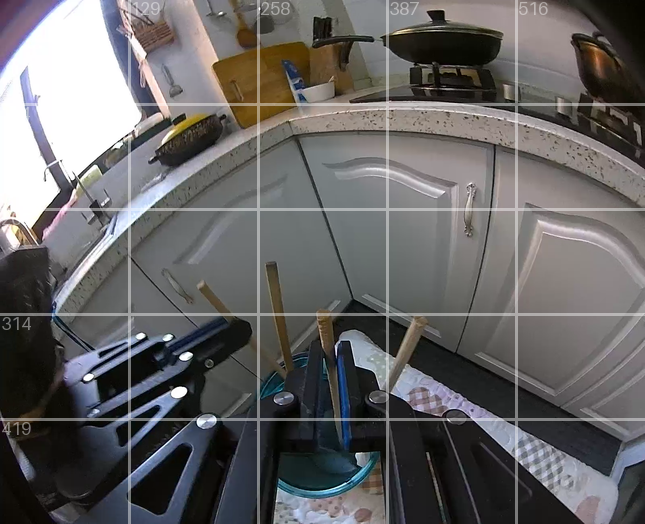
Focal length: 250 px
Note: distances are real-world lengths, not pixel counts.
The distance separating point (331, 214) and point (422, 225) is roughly 286 millimetres.
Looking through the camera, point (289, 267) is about 698 millimetres away.
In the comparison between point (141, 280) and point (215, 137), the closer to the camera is point (141, 280).
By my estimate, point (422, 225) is 477 millimetres from the camera.
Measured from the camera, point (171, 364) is 114 millimetres away.
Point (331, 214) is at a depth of 683 millimetres.
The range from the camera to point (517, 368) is 527 millimetres.
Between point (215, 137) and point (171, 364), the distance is 809 millimetres.
